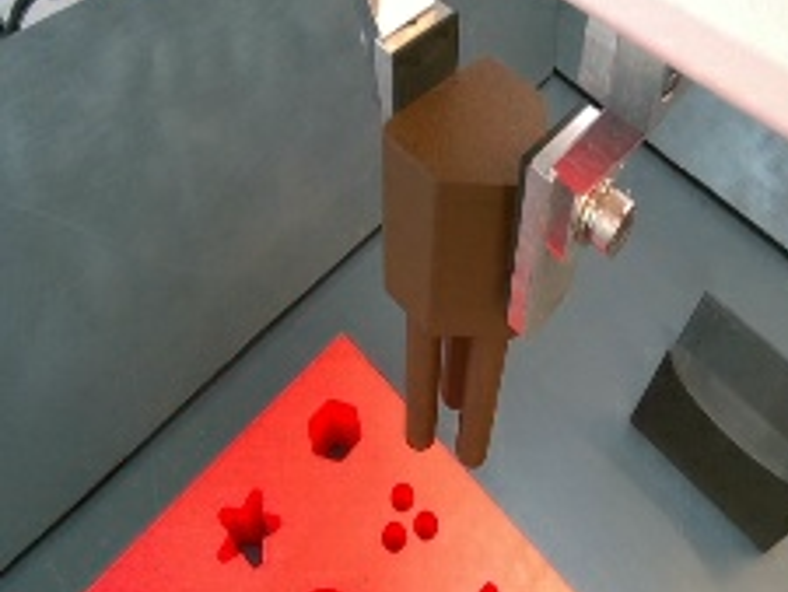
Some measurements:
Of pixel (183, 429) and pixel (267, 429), pixel (267, 429) is higher.
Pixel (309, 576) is 0.049 meters above the table.
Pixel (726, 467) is 0.035 meters above the table.
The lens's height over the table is 0.371 meters.
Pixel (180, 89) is 0.115 meters above the table.
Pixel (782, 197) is 0.037 meters above the table.
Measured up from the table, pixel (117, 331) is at 0.050 meters.
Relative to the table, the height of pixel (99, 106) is 0.125 meters.
